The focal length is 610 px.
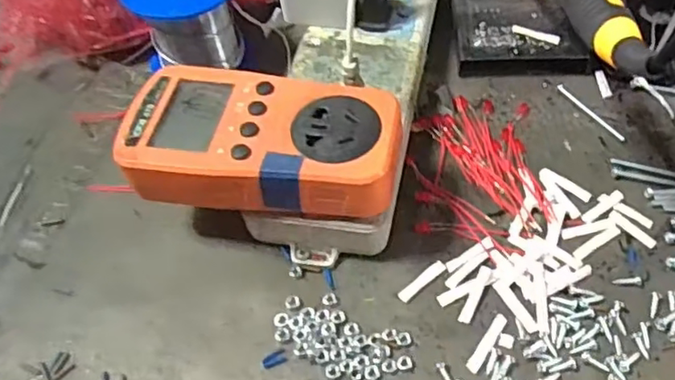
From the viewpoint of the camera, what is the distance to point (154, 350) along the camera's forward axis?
1.008 ft

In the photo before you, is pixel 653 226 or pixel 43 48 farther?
pixel 43 48

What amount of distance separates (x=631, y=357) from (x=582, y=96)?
179 mm

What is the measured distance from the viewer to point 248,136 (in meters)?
0.293

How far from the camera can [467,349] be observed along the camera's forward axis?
0.287 m

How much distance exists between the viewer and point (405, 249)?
329mm

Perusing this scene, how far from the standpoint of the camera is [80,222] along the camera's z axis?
358 mm

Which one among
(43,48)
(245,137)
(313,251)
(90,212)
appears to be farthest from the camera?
(43,48)

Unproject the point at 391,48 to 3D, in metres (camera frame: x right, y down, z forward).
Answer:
(0.034, -0.087, 0.373)

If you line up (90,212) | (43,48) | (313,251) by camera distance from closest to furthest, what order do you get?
(313,251) < (90,212) < (43,48)

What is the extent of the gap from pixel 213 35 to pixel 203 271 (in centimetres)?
15.9

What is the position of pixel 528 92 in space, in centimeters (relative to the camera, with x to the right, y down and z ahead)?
(12.6, -6.4, 38.6)

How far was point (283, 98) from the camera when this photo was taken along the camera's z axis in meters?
0.305

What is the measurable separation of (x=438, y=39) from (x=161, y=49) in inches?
7.14

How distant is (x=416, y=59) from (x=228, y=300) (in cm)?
17.5

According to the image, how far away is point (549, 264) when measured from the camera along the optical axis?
0.307 m

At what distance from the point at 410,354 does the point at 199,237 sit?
130 millimetres

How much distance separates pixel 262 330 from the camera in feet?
1.005

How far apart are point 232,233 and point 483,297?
0.443 ft

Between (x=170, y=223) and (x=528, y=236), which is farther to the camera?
(x=170, y=223)

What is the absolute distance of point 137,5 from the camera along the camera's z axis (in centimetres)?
37.2

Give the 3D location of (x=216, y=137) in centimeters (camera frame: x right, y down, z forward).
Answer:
(-5.4, -2.4, 29.5)
